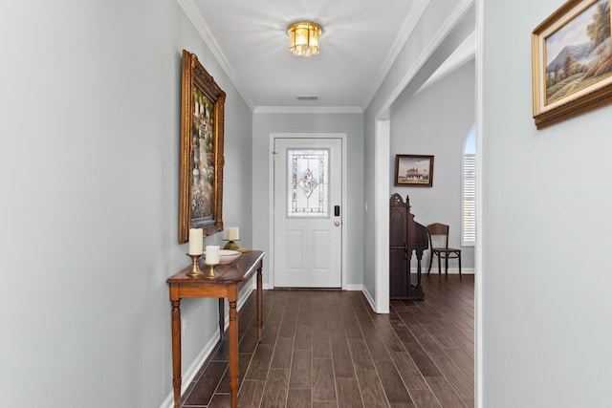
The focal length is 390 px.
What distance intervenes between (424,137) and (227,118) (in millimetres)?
3748

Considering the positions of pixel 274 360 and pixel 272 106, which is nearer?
pixel 274 360

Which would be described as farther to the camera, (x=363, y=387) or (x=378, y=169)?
(x=378, y=169)

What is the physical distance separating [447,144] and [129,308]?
577 centimetres

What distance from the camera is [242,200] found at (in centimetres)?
458

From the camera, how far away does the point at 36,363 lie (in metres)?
1.19

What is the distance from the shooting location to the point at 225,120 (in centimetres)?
369

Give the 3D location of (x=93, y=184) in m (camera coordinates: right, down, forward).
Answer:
(-0.80, -0.07, 1.47)

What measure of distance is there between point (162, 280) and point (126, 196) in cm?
61

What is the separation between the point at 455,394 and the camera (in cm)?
241

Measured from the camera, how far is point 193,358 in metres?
2.71

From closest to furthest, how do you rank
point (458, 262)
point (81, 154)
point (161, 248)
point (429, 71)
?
point (81, 154), point (161, 248), point (429, 71), point (458, 262)

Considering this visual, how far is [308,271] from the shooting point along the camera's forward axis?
533 cm

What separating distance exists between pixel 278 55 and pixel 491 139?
2.33m

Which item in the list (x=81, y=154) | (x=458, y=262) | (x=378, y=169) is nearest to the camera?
(x=81, y=154)

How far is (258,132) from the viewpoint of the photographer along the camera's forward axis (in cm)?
531

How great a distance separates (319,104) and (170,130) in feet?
10.1

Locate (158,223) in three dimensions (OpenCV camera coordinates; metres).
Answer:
(-0.79, 0.10, 2.09)

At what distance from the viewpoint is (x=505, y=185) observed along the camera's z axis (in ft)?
4.83

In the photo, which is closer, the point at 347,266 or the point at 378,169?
the point at 378,169

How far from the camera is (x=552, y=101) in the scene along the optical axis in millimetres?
1170

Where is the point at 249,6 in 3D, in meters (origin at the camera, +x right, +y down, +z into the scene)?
(-0.37, -1.30, 2.58)

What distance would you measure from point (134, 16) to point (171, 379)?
1.94 metres
